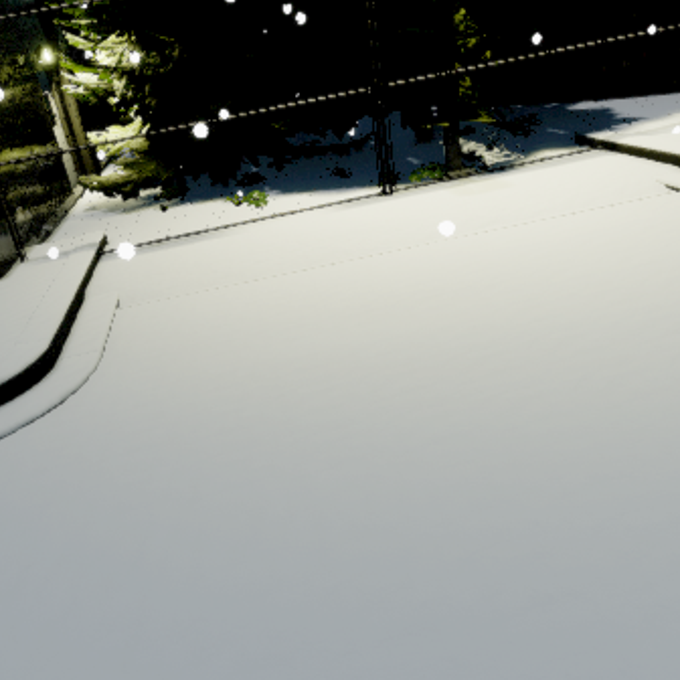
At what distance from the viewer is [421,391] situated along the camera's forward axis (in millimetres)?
4503

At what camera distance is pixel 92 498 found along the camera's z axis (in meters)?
3.83

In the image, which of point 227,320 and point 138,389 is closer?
point 138,389

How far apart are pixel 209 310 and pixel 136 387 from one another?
1576 mm

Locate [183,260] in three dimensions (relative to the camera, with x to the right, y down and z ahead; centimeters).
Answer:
(-199, -100, 796)

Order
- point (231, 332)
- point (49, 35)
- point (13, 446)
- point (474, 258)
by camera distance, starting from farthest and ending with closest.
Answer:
point (49, 35)
point (474, 258)
point (231, 332)
point (13, 446)

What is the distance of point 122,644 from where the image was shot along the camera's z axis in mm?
2802

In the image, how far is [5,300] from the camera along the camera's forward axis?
7.02 meters

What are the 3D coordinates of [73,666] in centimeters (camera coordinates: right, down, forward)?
(-118, 144, 271)

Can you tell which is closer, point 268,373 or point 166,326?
point 268,373

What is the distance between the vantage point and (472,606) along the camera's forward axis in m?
2.82

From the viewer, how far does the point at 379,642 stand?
2.69 m

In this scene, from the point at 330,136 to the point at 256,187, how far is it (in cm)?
491

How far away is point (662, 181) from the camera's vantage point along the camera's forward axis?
8.13 m

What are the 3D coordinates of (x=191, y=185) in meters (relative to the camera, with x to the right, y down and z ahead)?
(-3.01, -3.08, 12.77)

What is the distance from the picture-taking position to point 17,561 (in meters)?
3.39

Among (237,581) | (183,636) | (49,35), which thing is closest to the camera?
(183,636)

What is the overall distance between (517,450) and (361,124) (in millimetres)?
14420

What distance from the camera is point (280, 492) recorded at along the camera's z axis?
3.69m

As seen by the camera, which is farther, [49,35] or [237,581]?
[49,35]

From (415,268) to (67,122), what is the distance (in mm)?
11742

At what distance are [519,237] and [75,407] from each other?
4.86 meters

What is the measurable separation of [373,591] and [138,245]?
6983mm
